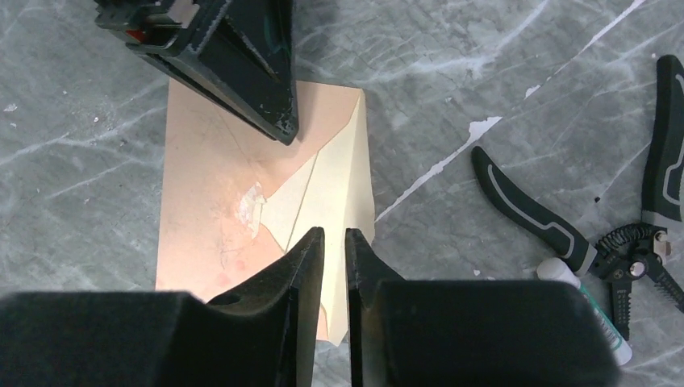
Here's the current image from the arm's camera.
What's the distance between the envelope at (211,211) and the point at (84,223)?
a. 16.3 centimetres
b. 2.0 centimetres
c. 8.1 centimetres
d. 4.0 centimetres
c. 8.1 centimetres
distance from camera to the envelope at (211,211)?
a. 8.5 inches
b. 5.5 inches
a. 8.5 inches
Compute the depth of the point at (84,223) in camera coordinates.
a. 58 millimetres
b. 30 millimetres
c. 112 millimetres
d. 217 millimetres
d. 217 millimetres
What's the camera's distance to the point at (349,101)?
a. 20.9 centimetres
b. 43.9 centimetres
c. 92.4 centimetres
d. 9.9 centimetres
a. 20.9 centimetres
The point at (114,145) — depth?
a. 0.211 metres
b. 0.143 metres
a. 0.211 metres
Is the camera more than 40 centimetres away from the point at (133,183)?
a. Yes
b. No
b. No
